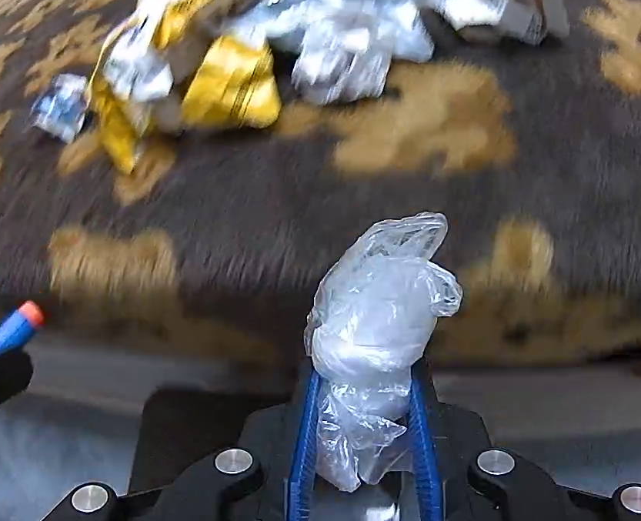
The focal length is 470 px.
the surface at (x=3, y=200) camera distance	9.6 inches
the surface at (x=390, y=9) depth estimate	8.9 inches
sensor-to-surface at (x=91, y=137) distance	10.0 inches
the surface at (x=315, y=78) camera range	8.1 inches
